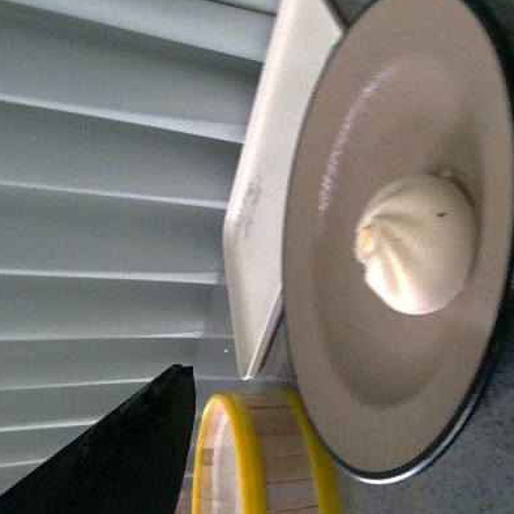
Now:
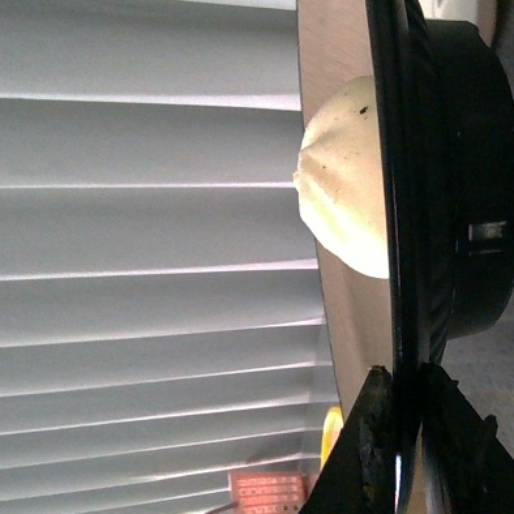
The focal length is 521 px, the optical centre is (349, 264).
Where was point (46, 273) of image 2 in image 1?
out of view
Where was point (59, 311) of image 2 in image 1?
out of view
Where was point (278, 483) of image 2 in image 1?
hidden
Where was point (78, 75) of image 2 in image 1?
out of view
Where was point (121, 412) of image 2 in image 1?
out of view
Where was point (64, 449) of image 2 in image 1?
out of view
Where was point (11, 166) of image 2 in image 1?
out of view
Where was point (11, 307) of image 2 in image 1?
out of view
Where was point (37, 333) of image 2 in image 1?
out of view
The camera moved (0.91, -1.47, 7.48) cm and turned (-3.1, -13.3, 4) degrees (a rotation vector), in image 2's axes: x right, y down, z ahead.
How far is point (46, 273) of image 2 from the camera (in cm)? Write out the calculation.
Match in image 1: out of view, so can't triangulate
Depth ~ 68.8 cm
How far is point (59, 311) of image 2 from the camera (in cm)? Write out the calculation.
Match in image 1: out of view, so can't triangulate
Depth ~ 77.1 cm
